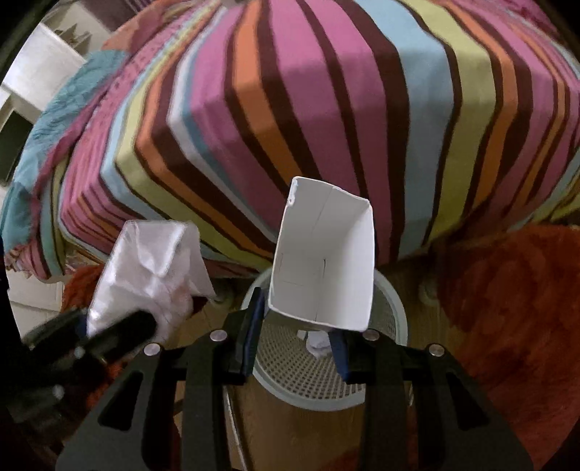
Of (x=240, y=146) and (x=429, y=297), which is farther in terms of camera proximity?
(x=429, y=297)

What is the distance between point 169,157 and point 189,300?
0.106 meters

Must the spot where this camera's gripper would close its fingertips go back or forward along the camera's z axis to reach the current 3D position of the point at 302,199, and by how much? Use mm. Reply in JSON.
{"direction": "back", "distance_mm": 43}

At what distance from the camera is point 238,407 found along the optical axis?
51.4cm

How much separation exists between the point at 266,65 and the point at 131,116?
0.499 ft

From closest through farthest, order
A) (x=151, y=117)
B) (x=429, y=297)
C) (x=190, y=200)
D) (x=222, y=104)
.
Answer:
(x=222, y=104) → (x=151, y=117) → (x=190, y=200) → (x=429, y=297)

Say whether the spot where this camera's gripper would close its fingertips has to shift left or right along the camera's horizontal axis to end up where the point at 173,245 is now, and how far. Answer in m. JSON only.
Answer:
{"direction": "left", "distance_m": 0.074}

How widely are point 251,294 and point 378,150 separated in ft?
0.888

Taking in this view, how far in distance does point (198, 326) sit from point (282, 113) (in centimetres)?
70.4

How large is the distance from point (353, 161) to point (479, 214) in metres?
0.187

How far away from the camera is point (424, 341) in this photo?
1.386 ft

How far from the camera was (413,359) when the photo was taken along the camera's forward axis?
0.067m

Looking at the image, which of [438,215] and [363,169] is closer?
[363,169]

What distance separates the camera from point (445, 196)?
17.0 cm

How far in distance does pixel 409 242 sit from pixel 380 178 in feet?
0.490

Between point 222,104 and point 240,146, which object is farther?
point 240,146

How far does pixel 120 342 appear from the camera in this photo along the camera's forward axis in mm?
74

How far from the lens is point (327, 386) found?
305mm

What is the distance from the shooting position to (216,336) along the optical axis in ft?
0.251

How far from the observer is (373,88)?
0.313 ft

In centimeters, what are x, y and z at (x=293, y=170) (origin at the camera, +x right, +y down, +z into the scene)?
(-0.1, -4.7, 15.4)

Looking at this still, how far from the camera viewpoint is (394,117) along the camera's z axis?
108 millimetres

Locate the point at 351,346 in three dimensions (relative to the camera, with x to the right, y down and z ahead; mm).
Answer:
(21, 41, 74)

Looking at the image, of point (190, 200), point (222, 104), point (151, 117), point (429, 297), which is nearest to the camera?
point (222, 104)

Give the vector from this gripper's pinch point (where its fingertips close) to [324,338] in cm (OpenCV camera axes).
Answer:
(5.8, 16.7, 28.1)

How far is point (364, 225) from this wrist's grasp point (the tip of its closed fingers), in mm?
64

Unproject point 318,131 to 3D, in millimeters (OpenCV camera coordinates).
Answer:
(14, -64, 122)
